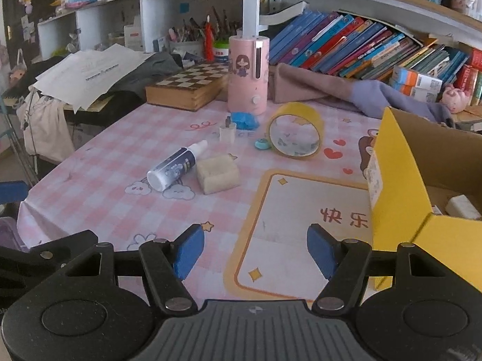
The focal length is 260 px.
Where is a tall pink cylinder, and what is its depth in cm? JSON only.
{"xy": [248, 62], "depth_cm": 47.2}
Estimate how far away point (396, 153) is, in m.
0.264
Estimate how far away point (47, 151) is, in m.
0.630
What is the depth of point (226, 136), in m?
0.445
